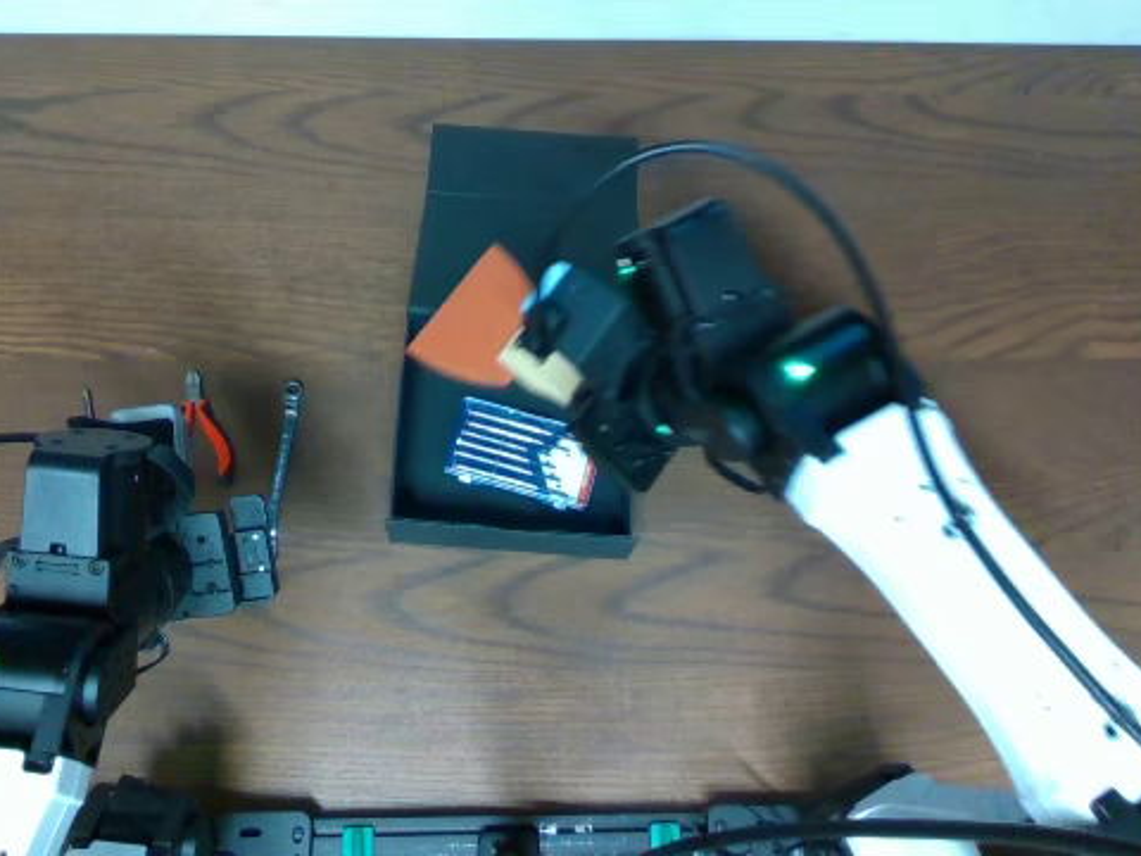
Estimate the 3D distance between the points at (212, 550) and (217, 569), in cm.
1.2
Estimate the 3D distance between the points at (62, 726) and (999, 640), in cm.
39.3
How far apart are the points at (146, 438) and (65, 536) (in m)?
0.069
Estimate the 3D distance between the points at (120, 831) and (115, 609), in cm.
21.0
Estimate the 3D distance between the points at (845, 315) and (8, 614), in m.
0.410
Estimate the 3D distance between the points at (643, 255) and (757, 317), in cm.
6.6
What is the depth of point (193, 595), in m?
0.660
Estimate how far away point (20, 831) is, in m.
0.456
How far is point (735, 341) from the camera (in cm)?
54.0
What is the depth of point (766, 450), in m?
0.497
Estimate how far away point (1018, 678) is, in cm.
42.7
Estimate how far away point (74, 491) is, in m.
0.522
